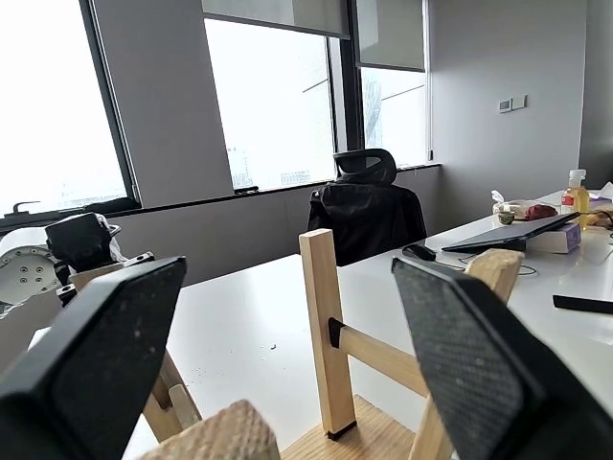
Calculate the distance from the point at x=78, y=200 to the point at x=377, y=189.
1: 2.11 m
2: 1.34 m
2
Order the point at x=176, y=210 and the point at x=377, y=189 by distance to the camera: which is closest?
1: the point at x=176, y=210
2: the point at x=377, y=189
2
Judging from the image, how far is the point at x=176, y=210 from the point at x=270, y=282?
1: 1.72 m
2: 0.84 m
2
Could you estimate how far the point at x=78, y=200 is from the camera?
1: 0.69 m
2: 1.35 m
3: 0.35 m
4: 0.18 m
2
How far back is the point at x=345, y=68 relative to the point at x=117, y=34, as seen by the camera?
1: 1.24 m
2: 2.07 m
3: 0.74 m
3
